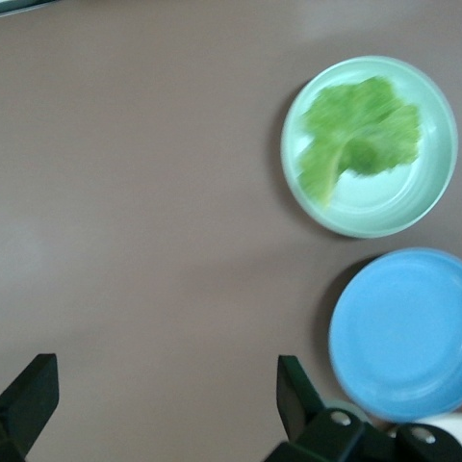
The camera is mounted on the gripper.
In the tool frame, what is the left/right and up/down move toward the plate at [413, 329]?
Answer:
right 275 mm and down 74 mm
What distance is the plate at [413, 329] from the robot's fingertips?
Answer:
393 mm
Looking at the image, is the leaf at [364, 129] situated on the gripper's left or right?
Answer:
right
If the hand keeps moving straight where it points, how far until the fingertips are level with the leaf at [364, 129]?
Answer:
270 mm
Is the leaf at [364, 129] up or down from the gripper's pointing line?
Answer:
up
